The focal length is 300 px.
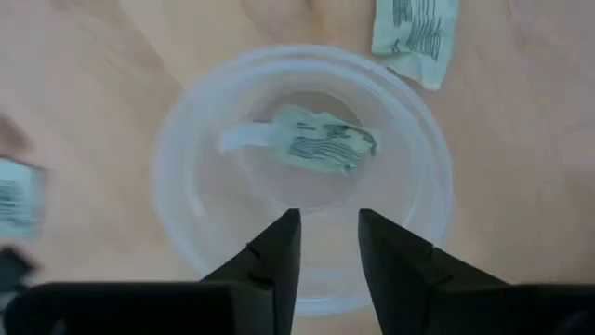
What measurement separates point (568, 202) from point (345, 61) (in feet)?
0.457

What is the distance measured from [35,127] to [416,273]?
0.656 ft

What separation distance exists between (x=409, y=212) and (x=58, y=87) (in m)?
0.194

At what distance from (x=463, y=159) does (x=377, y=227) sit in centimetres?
9.0

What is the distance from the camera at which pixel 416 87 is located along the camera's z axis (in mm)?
140

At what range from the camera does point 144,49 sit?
14.1cm

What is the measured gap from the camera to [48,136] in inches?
6.43

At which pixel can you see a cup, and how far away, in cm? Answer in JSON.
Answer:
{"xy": [302, 172], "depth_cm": 15.9}

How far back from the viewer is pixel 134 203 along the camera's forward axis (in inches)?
6.96

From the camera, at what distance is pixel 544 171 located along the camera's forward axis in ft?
0.495

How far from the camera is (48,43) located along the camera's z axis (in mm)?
144

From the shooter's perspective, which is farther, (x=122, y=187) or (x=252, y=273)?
(x=122, y=187)

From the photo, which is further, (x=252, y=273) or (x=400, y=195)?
(x=400, y=195)

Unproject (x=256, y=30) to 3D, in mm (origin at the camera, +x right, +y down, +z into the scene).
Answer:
(-19, -62, 135)

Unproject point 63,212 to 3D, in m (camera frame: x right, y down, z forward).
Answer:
(-0.145, 0.027, 0.183)

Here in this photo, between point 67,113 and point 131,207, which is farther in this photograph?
point 131,207

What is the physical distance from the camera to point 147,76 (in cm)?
14.7

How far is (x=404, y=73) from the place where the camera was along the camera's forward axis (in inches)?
5.35
